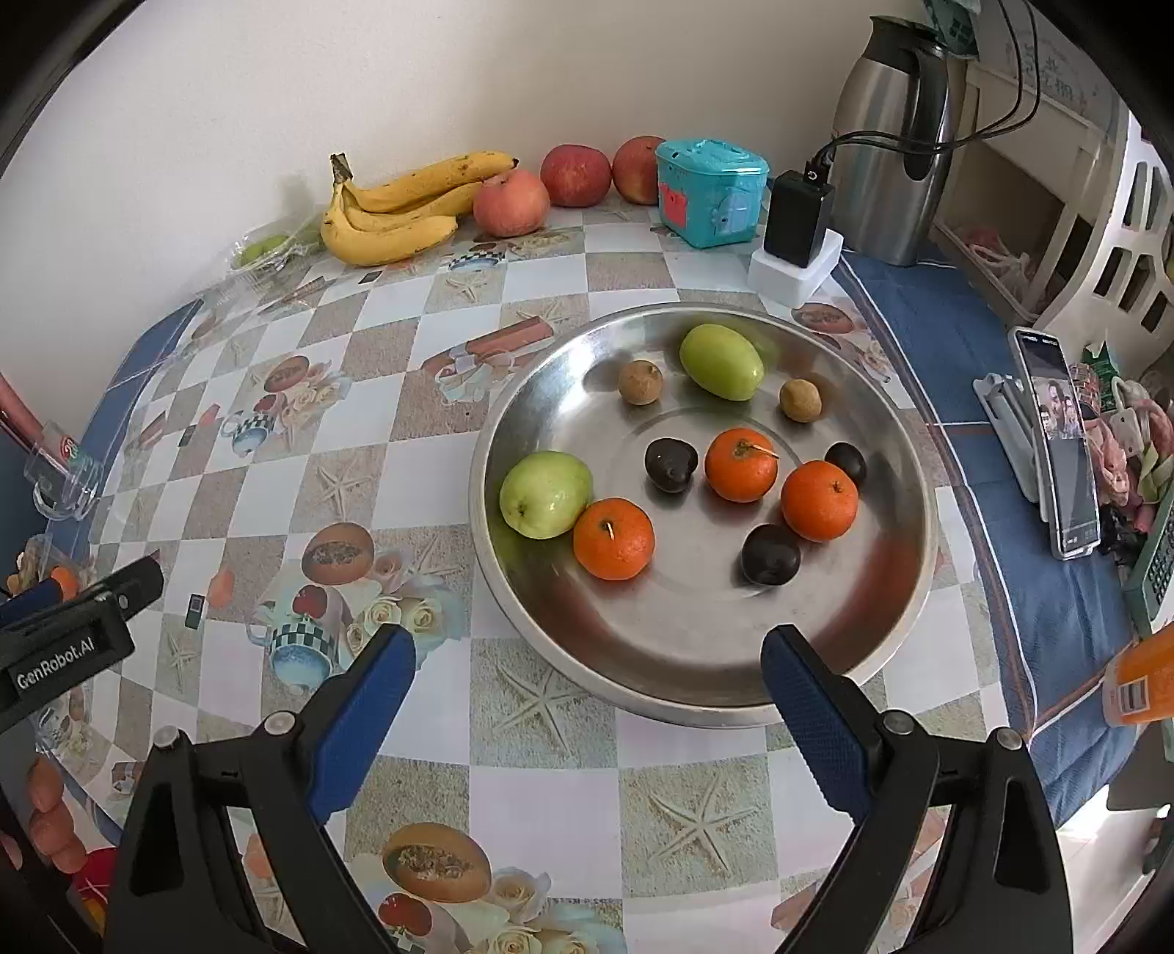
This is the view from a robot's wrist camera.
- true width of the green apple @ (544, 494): 3.6 cm
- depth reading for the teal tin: 27.5 cm
